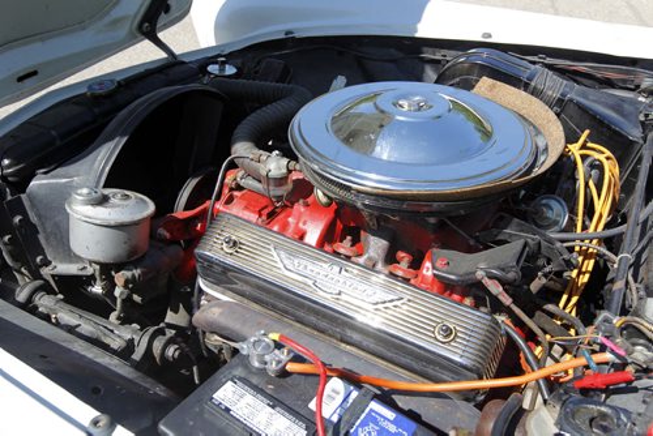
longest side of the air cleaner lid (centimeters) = 35
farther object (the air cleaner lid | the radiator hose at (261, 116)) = radiator hose
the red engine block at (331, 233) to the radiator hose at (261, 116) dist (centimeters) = 29
